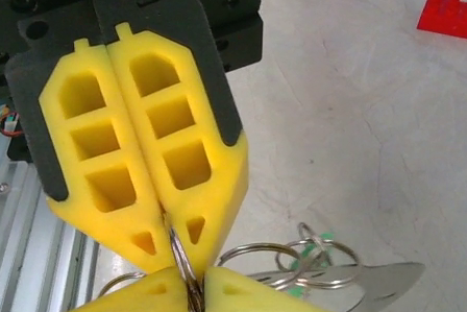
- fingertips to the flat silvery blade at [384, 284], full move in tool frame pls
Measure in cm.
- right: 12.5 cm; down: 13.4 cm; forward: 13.0 cm
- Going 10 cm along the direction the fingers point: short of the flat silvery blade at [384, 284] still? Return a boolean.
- true
